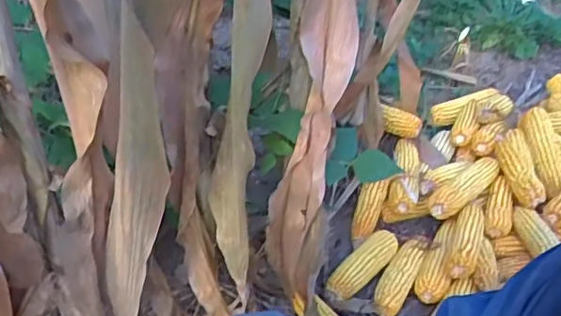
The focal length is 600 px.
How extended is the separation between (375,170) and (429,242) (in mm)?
269

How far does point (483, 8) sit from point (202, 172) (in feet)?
4.73

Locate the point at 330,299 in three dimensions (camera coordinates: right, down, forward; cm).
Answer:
(9.2, 25.8, 109.6)

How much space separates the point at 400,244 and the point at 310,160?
397 mm

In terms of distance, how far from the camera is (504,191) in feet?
4.17

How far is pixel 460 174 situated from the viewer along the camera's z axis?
4.275 feet

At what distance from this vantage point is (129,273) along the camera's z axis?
674mm

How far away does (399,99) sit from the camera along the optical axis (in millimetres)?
1452

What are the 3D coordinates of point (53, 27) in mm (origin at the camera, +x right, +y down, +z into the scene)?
(-188, -107, 499)

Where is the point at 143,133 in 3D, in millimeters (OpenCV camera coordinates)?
(-126, -22, 551)

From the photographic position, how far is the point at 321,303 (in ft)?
3.57

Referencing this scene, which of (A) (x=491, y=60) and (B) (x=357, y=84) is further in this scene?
(A) (x=491, y=60)

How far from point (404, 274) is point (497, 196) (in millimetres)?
281

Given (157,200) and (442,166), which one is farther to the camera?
(442,166)

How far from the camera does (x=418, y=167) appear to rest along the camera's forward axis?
4.362 feet

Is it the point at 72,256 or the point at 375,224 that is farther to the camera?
the point at 375,224

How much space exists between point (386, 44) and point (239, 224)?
49.4 centimetres

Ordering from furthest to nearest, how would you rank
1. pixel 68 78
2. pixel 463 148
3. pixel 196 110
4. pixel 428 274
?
1. pixel 463 148
2. pixel 428 274
3. pixel 196 110
4. pixel 68 78

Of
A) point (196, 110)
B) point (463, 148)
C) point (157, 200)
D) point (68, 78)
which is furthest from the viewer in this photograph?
point (463, 148)

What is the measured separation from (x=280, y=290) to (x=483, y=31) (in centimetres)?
119.8

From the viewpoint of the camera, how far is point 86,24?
54.3cm

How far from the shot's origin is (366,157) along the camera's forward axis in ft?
3.44

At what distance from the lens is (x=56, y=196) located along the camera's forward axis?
0.59 m
